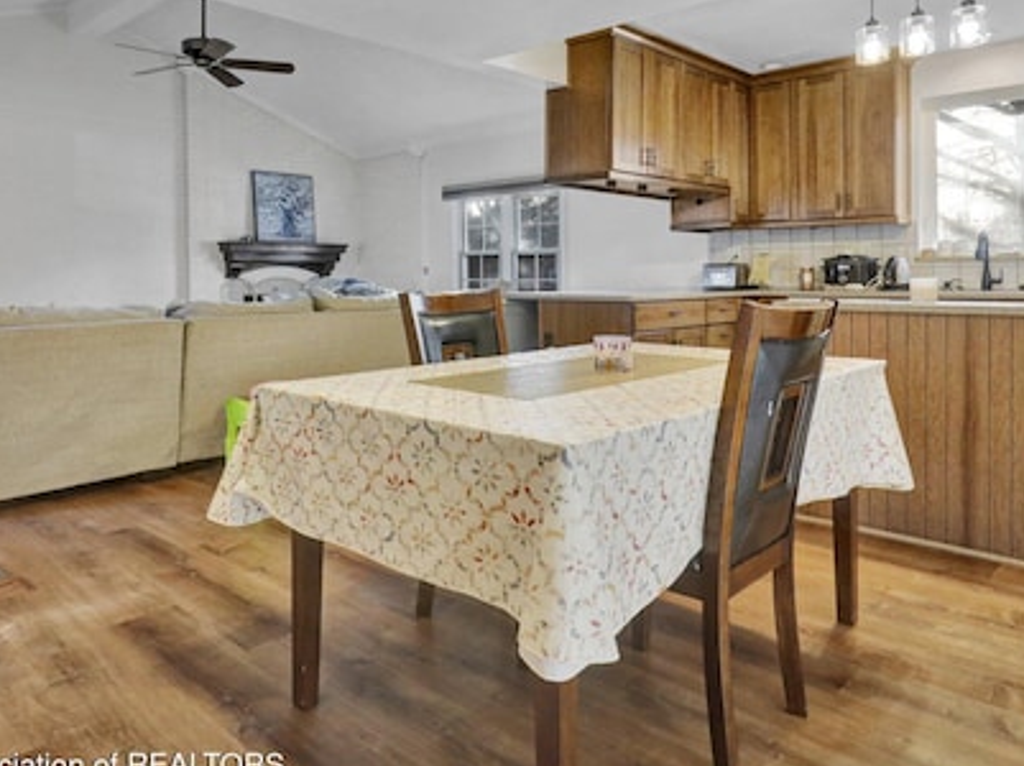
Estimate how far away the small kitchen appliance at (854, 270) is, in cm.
519.5
